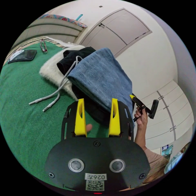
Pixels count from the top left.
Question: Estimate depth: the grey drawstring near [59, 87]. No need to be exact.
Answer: 0.17 m

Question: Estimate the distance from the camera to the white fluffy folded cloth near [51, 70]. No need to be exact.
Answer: 0.15 m

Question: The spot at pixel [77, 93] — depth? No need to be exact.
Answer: 0.20 m

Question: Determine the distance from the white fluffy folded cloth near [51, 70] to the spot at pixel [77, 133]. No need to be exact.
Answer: 0.23 m

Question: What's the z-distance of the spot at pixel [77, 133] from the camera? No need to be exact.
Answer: 0.06 m

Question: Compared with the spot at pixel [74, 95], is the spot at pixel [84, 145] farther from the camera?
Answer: no

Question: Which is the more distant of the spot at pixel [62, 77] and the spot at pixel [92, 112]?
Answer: the spot at pixel [92, 112]

